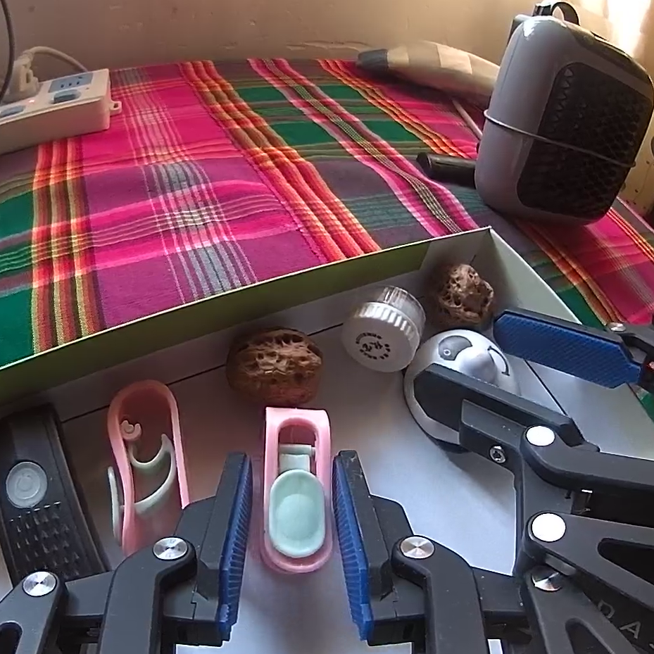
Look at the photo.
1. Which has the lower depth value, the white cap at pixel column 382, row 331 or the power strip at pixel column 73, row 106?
The white cap
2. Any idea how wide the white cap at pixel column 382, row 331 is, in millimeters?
About 24 mm
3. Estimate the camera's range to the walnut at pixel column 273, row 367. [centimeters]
About 13 cm
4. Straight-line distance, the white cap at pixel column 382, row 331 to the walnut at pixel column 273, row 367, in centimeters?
About 4 cm
